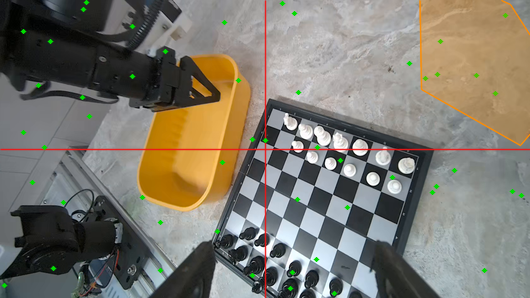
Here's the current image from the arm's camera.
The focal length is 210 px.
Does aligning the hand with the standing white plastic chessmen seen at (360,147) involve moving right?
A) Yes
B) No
A
